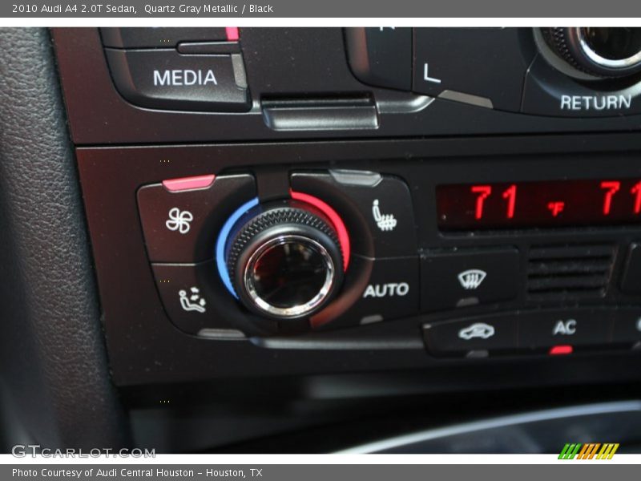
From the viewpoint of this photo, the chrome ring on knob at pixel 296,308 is 9 inches away.
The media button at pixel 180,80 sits 9 inches from the camera.
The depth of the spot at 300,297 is 9 inches.
